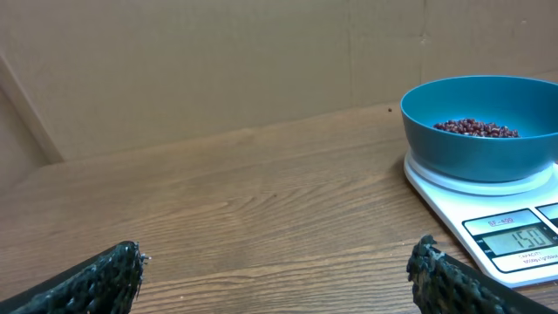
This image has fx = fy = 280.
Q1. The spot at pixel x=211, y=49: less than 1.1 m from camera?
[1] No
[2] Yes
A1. [2] Yes

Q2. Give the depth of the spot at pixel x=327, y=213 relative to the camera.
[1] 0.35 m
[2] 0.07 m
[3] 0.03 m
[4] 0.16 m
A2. [1] 0.35 m

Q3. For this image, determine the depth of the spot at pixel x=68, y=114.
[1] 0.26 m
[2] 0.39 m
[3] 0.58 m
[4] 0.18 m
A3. [3] 0.58 m

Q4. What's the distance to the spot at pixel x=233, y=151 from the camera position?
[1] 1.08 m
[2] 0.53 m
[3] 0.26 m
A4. [2] 0.53 m

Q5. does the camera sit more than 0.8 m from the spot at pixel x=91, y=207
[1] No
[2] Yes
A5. [1] No

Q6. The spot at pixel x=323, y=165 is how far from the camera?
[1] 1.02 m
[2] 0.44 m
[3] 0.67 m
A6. [2] 0.44 m

